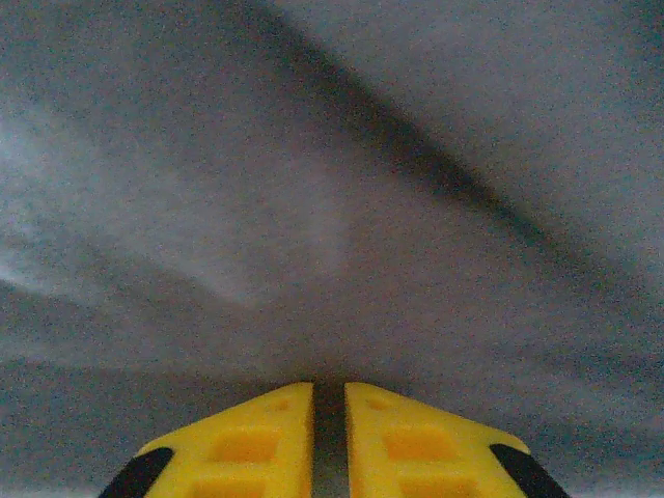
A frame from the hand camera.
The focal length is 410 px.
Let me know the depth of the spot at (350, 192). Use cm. 8.4 cm or so.
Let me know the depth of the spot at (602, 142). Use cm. 8.1 cm or so.
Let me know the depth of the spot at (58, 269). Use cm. 8.9 cm or so.
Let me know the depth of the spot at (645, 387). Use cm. 9.3 cm or so.
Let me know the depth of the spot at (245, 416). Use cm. 7.3 cm or so.
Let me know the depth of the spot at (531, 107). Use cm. 8.0 cm or so.
